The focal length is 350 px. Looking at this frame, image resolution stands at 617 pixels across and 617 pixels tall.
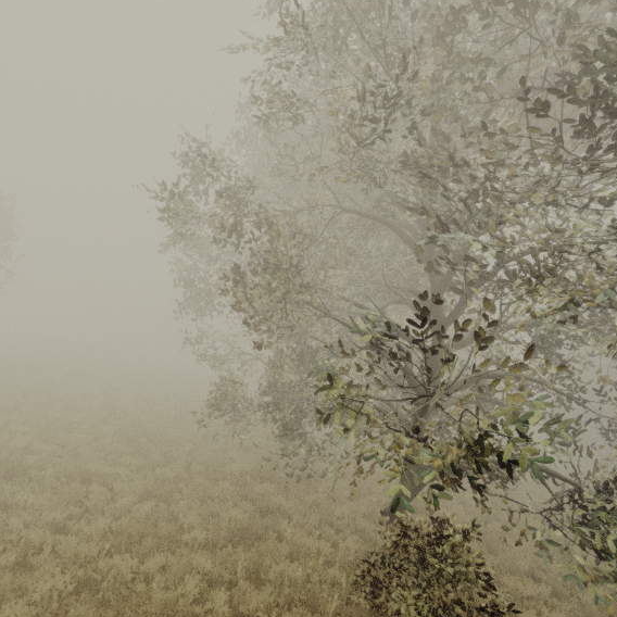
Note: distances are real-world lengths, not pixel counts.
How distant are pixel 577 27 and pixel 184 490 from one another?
13225 millimetres

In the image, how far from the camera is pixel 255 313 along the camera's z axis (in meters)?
7.55

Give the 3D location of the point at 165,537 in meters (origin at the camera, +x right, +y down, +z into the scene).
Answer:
(-3.17, 5.07, 7.93)

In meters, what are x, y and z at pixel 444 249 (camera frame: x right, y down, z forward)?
(2.27, -0.99, 5.73)

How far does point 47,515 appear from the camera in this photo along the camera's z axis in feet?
25.1

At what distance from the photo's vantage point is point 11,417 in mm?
13491

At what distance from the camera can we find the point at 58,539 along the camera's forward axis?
7.19m

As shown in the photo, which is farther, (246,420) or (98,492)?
(246,420)

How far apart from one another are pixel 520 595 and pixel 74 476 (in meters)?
11.7

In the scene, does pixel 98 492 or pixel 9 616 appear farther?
pixel 98 492

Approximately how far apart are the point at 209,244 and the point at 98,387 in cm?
1400

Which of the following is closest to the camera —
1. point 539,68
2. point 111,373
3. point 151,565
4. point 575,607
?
point 539,68

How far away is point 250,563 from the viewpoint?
7.60 m

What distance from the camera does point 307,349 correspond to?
11.6 metres

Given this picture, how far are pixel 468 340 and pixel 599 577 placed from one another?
469 centimetres

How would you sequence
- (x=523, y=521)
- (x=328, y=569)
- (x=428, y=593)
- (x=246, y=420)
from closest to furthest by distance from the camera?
(x=428, y=593) < (x=328, y=569) < (x=246, y=420) < (x=523, y=521)

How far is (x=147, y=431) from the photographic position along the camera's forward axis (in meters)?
14.8

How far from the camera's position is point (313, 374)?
5.73 m

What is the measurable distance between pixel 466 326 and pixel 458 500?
14113 mm

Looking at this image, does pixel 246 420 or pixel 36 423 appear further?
pixel 36 423

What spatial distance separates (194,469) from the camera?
12244 millimetres

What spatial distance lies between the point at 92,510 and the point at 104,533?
702 mm
